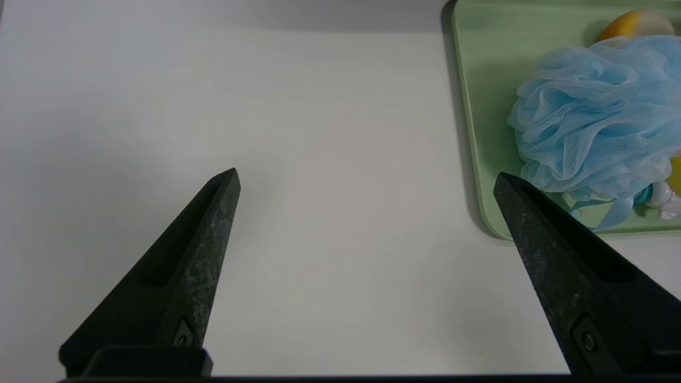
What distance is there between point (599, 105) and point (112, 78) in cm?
40.4

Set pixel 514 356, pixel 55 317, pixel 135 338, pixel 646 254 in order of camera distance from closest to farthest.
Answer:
pixel 135 338 → pixel 55 317 → pixel 514 356 → pixel 646 254

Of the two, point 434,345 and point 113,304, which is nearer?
point 113,304

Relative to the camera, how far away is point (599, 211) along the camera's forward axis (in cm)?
30.1

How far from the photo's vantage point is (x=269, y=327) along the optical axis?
279 mm

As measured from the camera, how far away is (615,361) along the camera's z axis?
0.07 metres

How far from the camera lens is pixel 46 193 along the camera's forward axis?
0.28 metres

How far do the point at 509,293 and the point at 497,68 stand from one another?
228mm

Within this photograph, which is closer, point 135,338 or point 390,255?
point 135,338

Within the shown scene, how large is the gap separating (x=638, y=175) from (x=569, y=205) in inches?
3.05

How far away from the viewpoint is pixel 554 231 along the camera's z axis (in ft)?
0.31

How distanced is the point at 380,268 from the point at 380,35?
0.23 meters

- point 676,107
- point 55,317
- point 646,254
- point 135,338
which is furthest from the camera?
point 646,254

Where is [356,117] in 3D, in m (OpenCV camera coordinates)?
(0.016, -0.073, 0.329)

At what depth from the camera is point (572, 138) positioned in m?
0.26

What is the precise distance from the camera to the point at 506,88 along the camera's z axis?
1.162ft

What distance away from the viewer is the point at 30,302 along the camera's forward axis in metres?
0.26

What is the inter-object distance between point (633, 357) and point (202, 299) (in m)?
0.09

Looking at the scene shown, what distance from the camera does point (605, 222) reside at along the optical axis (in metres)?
0.30

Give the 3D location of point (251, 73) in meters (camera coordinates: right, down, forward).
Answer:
(-0.084, -0.115, 0.326)

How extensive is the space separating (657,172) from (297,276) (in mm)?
281

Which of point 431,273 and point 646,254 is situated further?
point 646,254

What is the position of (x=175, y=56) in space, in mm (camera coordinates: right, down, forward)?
(-155, -129, 320)
